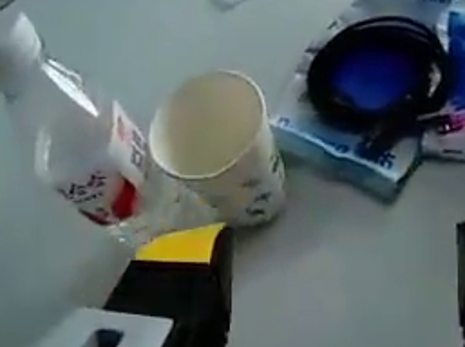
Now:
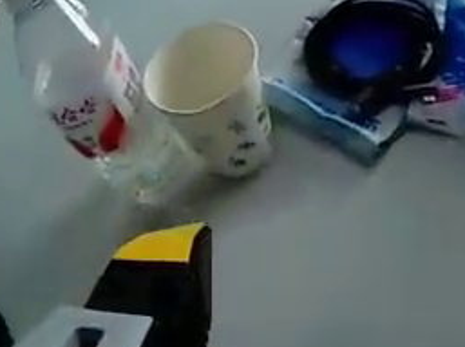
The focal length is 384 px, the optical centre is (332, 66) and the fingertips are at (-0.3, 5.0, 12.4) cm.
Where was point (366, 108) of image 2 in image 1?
[379, 142]
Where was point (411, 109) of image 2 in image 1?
[425, 139]
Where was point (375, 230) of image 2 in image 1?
[400, 267]
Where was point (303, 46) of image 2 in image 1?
[305, 81]
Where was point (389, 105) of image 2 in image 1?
[402, 138]
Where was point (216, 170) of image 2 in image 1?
[232, 222]
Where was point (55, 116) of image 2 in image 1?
[62, 191]
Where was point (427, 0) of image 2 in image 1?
[428, 21]
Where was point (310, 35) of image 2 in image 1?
[311, 68]
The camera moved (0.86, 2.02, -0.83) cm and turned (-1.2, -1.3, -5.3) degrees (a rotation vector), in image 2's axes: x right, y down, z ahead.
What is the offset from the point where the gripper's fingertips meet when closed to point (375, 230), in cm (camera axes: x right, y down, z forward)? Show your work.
Match in image 1: (400, 267)
Lens distortion: too large to triangulate
Depth ≈ 20.5 cm
Right of the camera ≈ 2.5 cm
Down from the camera ≈ 9.4 cm
From the fingertips = (right, down, depth) − fingertips = (2.5, 9.4, 20.5) − (-0.3, 5.0, 12.4) = (2.8, 4.4, 8.1) cm
Between the fingers? no
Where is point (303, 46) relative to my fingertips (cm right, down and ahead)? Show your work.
Match in image 1: (305, 81)
Lens distortion: small
With the camera's turn undone = (305, 81) rotated by (1.2, 1.3, 5.3) degrees = (313, 71)
Parallax in y = 71 − 46 = 25 px
Pixels from centre = 71 − 66 = 5 px
Depth = (focal length × move down − pixels from centre × move ahead) ÷ parallax = (384 × 2.02 − 5 × (-0.83)) ÷ 25 = (775.68 − (-4.15)) ÷ 25 = 779.83 ÷ 25 = 31.2 cm
Right of the camera = (x − centre x) × depth ÷ focal length = (303 − 332) × 31.2 ÷ 384 = -2.4 cm
Down from the camera = (y − centre y) × depth ÷ focal length = (46 − 66) × 31.2 ÷ 384 = -1.6 cm
From the fingertips = (right, down, depth) − fingertips = (-2.4, -1.6, 31.2) − (-0.3, 5.0, 12.4) = (-2.1, -6.6, 18.8) cm
Between the fingers? no
